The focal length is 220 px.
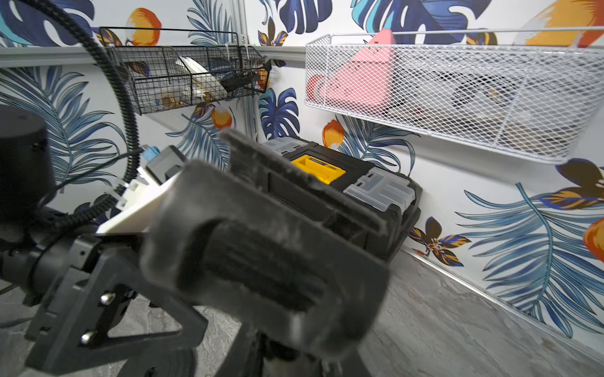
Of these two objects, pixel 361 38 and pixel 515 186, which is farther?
pixel 361 38

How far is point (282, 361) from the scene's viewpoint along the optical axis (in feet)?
0.20

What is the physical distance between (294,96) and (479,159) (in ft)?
1.60

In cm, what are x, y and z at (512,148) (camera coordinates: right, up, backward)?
(25.5, 4.6, -27.0)

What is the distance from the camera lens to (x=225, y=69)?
26.18 inches

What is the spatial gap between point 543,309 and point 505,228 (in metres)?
0.17

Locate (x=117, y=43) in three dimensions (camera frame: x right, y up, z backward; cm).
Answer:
(-43.9, 32.2, -49.0)

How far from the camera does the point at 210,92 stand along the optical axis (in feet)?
1.79

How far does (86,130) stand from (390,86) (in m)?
0.70

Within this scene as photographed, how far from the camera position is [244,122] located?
0.84 metres

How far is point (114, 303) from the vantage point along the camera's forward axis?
13.1cm

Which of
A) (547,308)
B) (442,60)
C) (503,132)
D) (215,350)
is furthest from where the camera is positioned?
(547,308)

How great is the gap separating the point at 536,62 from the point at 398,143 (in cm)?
24.4

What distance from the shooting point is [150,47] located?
1.713 feet

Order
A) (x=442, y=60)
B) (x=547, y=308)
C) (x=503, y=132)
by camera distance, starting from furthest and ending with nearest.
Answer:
(x=547, y=308), (x=442, y=60), (x=503, y=132)

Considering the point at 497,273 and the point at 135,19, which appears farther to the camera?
the point at 135,19

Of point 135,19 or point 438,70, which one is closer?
point 438,70

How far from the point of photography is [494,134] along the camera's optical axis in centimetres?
27.6

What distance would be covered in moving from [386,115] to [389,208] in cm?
14.7

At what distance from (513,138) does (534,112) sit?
0.03 metres

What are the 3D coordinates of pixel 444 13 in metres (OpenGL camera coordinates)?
(0.230, 0.264, -0.353)

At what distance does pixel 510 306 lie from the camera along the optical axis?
0.46 meters

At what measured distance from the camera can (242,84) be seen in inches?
25.65
